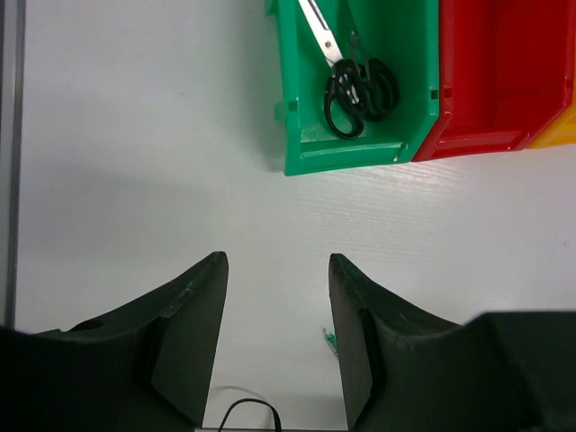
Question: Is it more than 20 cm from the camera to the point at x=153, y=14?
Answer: Yes

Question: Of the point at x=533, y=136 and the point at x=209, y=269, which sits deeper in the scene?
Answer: point at x=533, y=136

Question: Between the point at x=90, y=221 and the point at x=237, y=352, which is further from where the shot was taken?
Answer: point at x=237, y=352

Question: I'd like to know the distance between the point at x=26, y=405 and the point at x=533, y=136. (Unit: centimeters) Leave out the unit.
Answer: 39.5

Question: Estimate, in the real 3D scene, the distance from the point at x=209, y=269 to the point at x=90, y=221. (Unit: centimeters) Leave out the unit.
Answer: 25.8

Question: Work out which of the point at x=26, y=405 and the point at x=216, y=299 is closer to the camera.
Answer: point at x=26, y=405

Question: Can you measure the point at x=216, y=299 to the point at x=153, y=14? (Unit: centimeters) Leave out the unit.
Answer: 28.0

